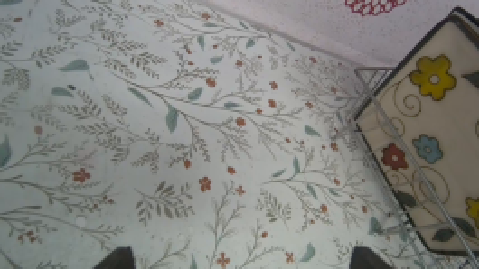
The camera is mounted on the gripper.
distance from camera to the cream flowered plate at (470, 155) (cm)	24.8
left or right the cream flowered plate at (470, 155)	right
